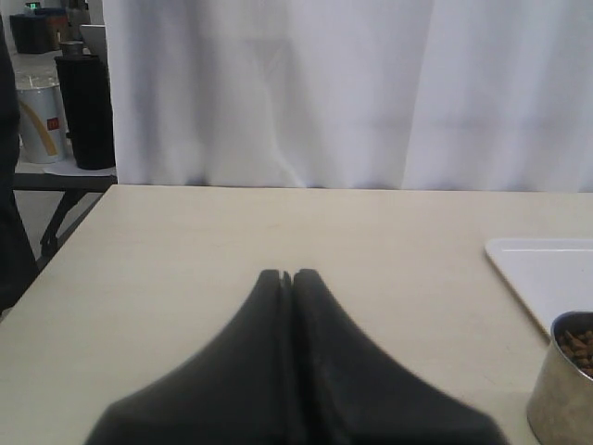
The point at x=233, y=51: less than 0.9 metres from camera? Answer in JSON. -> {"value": true}
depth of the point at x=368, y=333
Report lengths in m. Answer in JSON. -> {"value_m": 0.424}
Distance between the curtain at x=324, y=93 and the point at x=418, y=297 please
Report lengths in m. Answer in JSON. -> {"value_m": 0.303}
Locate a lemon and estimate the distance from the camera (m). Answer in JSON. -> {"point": null, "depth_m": null}
